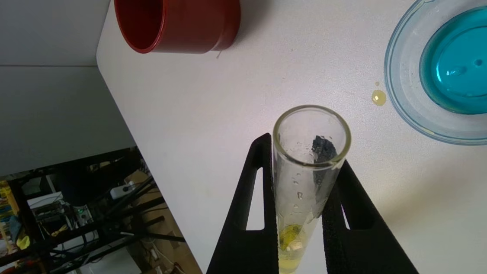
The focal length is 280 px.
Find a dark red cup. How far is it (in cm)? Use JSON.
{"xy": [182, 26], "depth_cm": 23.0}
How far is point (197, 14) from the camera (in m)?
0.24
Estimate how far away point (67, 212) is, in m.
2.41
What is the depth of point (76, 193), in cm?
149.1
